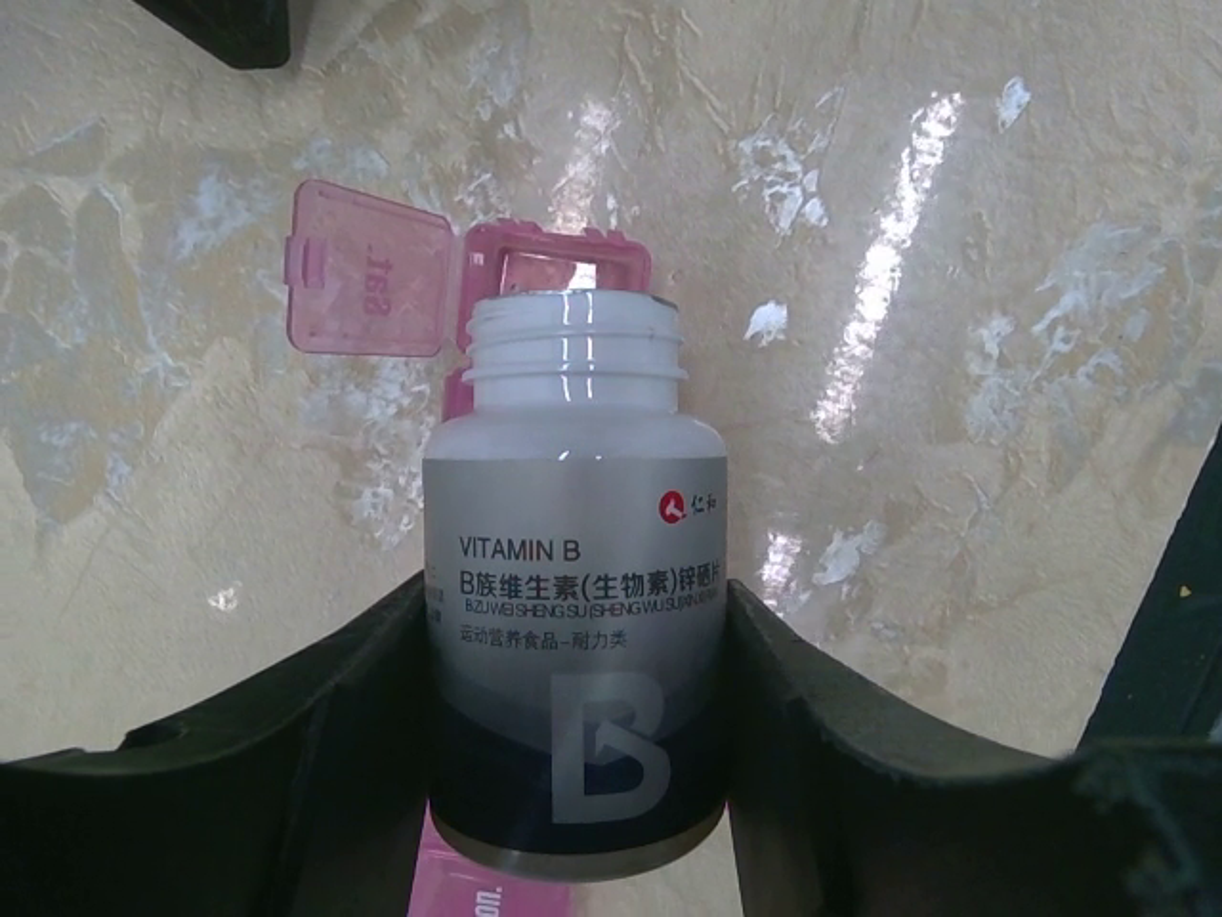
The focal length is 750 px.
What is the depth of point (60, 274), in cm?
17.8
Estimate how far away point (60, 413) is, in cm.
18.4
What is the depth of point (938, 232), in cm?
16.6
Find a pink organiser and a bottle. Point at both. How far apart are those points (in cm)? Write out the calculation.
Pink organiser: at (384, 281), depth: about 13.5 cm
Bottle: at (575, 495), depth: about 10.5 cm
Gap across the image: about 5.3 cm
Depth gap = 13.5 - 10.5 = 3.0 cm
Total distance = sqrt(gap across the image^2 + depth gap^2) = sqrt(5.3^2 + 3.0^2) = 6.1 cm
